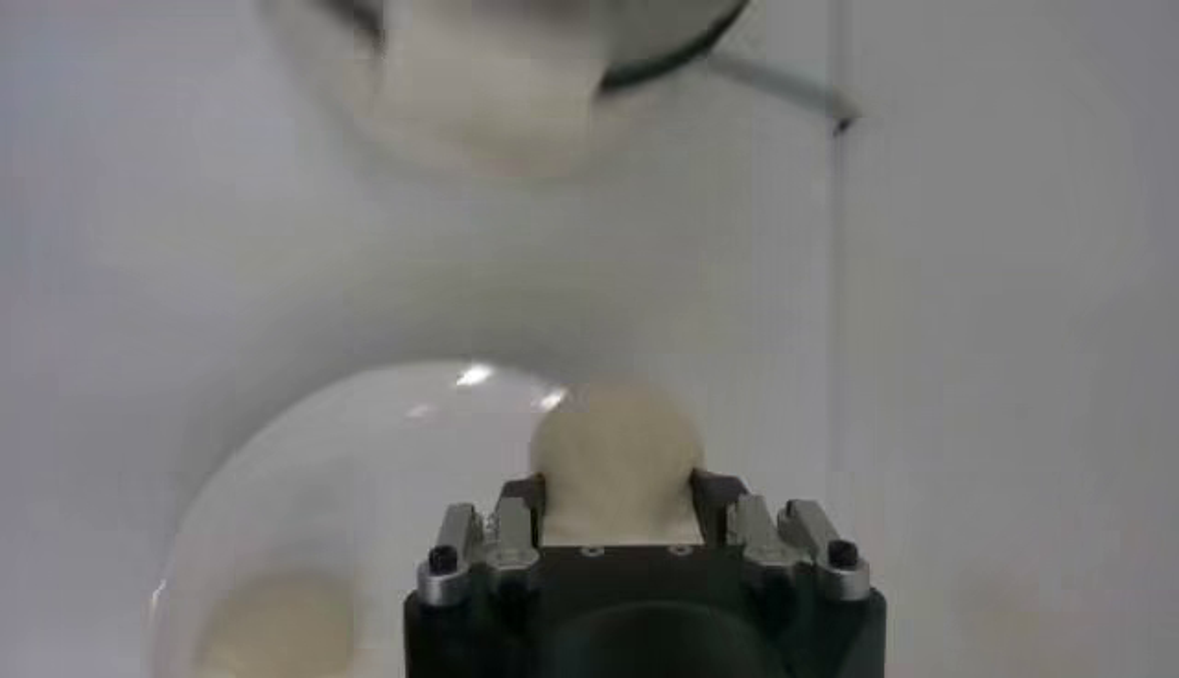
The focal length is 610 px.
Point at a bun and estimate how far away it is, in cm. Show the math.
Position in the image: (616, 452)
Edge pixels: (531, 465), (702, 465)
Size in the image = 702 - 531 = 171 px
Physical size ≈ 6.7 cm
Distance from the camera = focal length · physical size / size in the image = 610 · 6.7 / 171 = 23.9 cm
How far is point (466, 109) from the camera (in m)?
0.231
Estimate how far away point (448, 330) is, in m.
0.408
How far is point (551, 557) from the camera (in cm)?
16.0
